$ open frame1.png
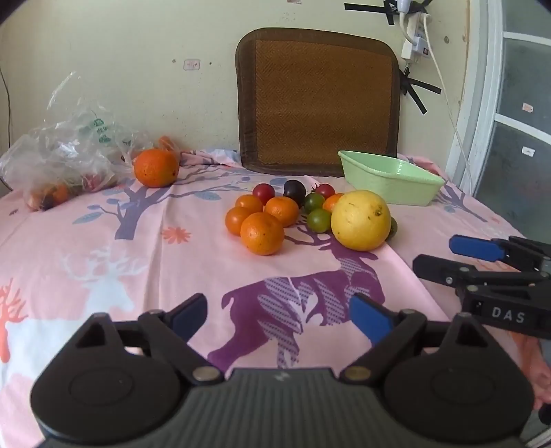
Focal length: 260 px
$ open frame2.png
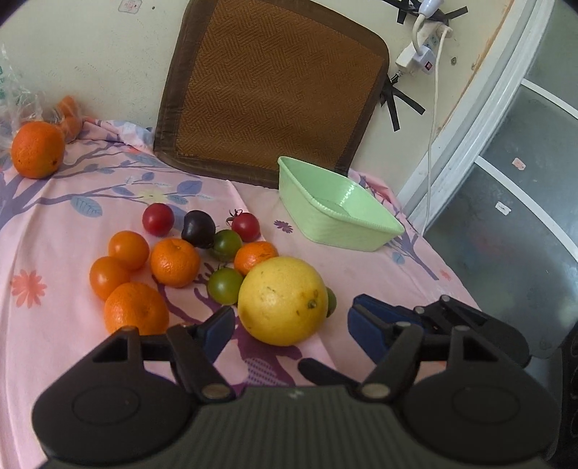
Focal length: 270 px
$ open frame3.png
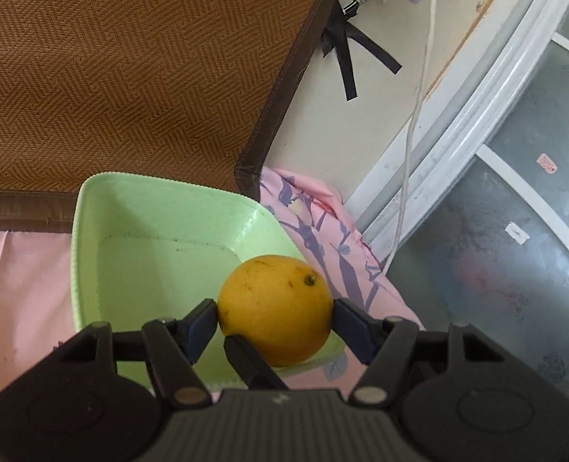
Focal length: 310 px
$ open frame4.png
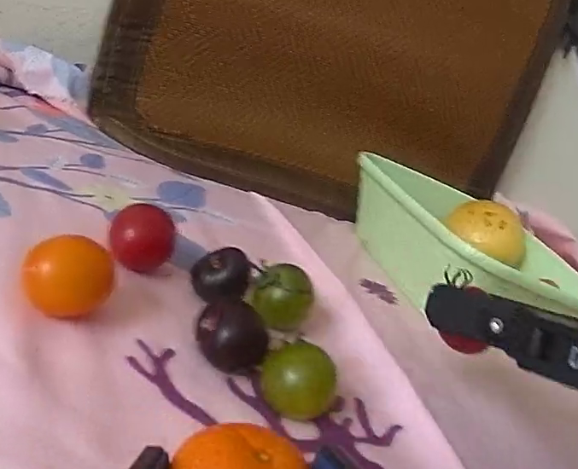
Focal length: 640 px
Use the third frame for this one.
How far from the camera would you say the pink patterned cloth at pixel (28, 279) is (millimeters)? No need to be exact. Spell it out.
One hundred forty-seven millimetres
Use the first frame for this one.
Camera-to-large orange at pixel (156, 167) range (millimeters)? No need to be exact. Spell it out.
Three hundred thirty-eight millimetres
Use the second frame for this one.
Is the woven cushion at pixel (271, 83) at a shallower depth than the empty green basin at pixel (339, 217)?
No
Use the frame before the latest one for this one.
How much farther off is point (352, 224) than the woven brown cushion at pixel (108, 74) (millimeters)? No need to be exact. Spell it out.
Two hundred eighty-three millimetres
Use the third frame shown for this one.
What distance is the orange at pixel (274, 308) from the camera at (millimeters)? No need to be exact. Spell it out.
One hundred thirty-one millimetres
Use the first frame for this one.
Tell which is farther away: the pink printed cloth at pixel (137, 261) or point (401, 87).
Point (401, 87)
